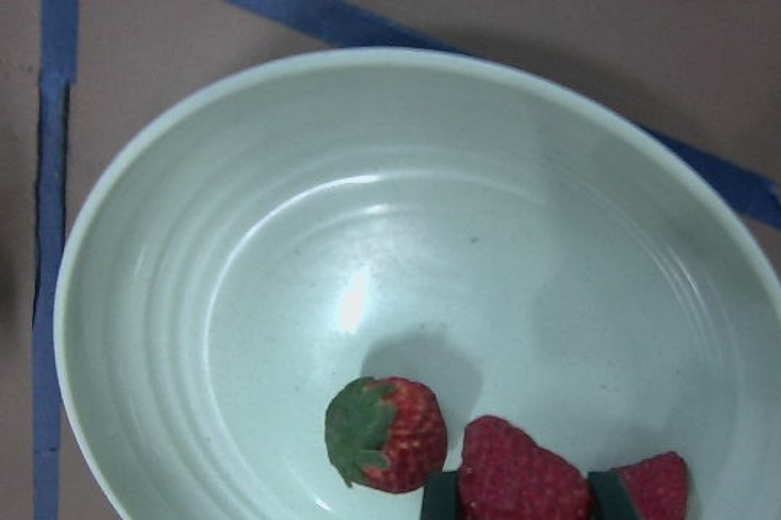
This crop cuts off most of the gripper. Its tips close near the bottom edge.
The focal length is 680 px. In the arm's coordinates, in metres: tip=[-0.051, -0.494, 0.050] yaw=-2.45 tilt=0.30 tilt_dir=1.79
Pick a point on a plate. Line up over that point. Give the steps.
Plate: at (437, 218)
Spot straight below the gripper: (525, 511)
Gap right in the picture ≈ -0.026 m
Gap up in the picture ≈ 0.060 m
Picture right, in the arm's axes = (cos(yaw), sin(yaw)) = (cos(-2.45), sin(-2.45)) = (-0.770, -0.638)
Picture up, in the arm's axes = (-sin(yaw), cos(yaw)) = (0.638, -0.770)
Move = gap right × picture right + gap up × picture up = -0.026 × (-0.770, -0.638) + 0.060 × (0.638, -0.770) = (0.058, -0.030) m
Target = tip + move = (-0.051, -0.494) + (0.058, -0.030) = (0.007, -0.524) m
Length of the move = √(0.058² + (-0.030)²) = 0.065 m
Already lined up (within 0.02 m)? 0.065 ≥ 0.02, so no
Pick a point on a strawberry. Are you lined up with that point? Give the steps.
Strawberry: at (385, 424)
Spot straight below the gripper: (525, 511)
Gap right in the picture ≈ -0.037 m
Gap up in the picture ≈ 0.014 m
Picture right, in the arm's axes = (cos(yaw), sin(yaw)) = (cos(-2.45), sin(-2.45)) = (-0.770, -0.638)
Picture up, in the arm's axes = (-sin(yaw), cos(yaw)) = (0.638, -0.770)
Move = gap right × picture right + gap up × picture up = -0.037 × (-0.770, -0.638) + 0.014 × (0.638, -0.770) = (0.037, 0.013) m
Target = tip + move = (-0.051, -0.494) + (0.037, 0.013) = (-0.014, -0.481) m
Length of the move = √(0.037² + 0.013²) = 0.039 m
Lined up (within 0.02 m)? 0.039 ≥ 0.02, so no
